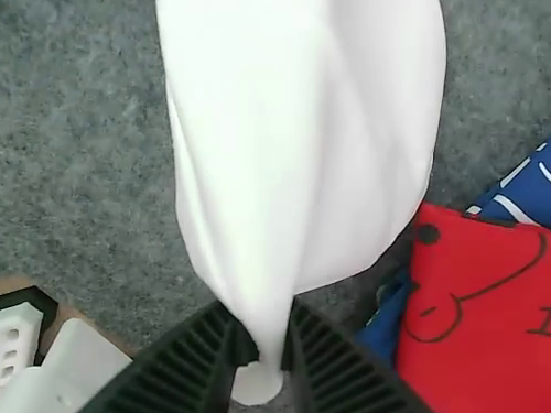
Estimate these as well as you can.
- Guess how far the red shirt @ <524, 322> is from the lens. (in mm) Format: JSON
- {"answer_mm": 224}
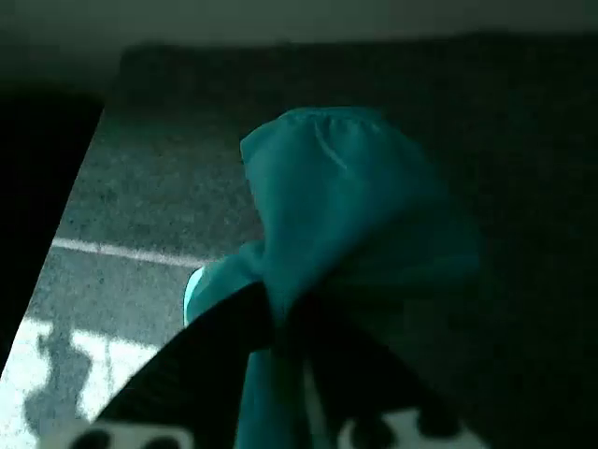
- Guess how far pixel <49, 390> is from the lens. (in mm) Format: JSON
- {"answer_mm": 374}
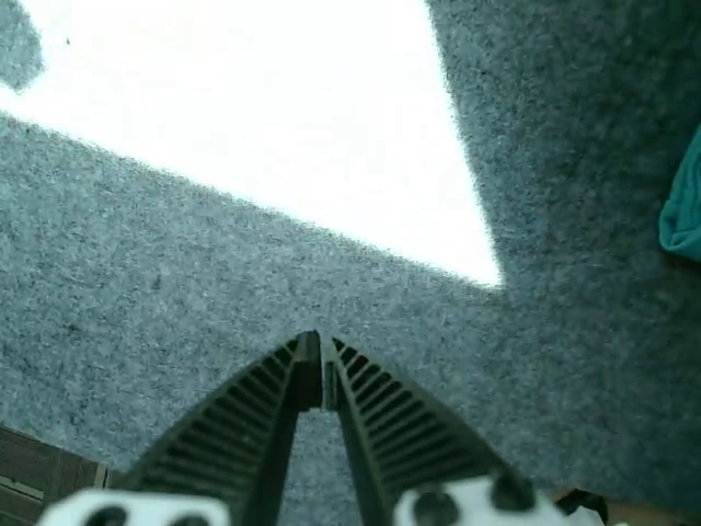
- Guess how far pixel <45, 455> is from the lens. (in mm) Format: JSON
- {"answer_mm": 1117}
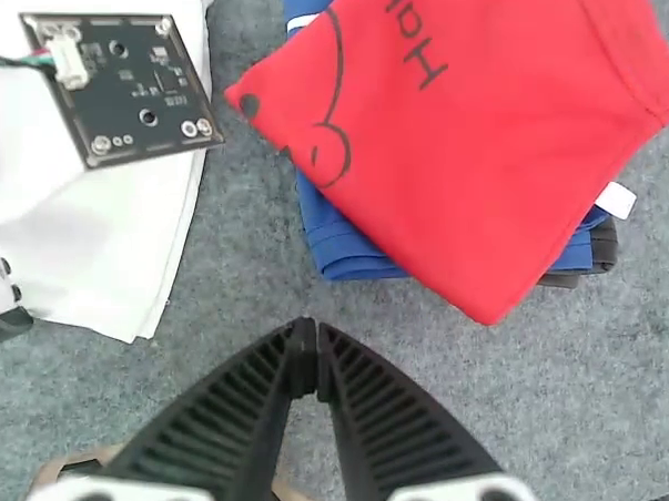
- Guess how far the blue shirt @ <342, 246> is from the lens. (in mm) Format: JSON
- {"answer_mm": 208}
